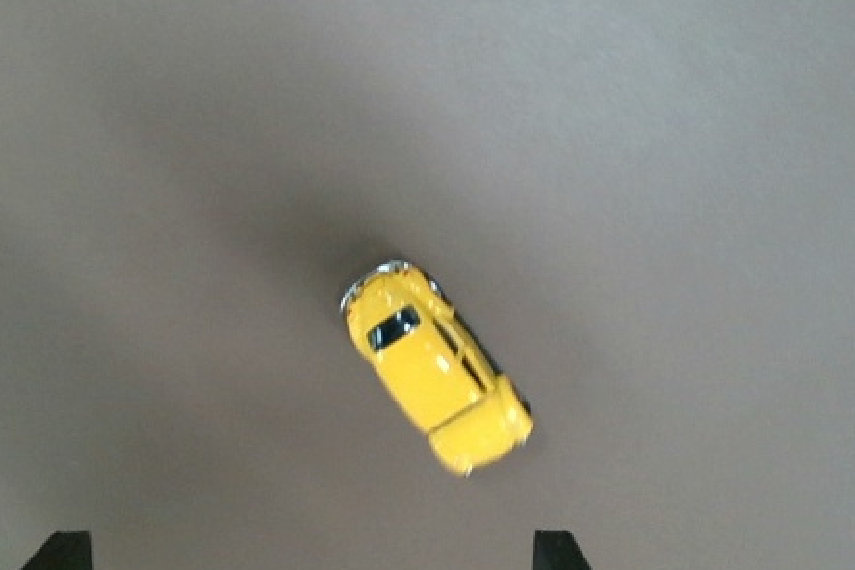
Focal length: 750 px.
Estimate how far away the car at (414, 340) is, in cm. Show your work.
True size ~ 10.6 cm
Opposite edges: (367, 276), (501, 457)
Apparent size = sqrt((501 - 367)**2 + (457 - 276)**2) = 225 px
Depth = focal length * true size / apparent size = 750 * 10.6 / 225 = 35.3 cm
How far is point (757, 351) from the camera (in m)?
0.344
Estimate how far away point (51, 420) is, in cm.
39.6
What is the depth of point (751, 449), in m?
0.357
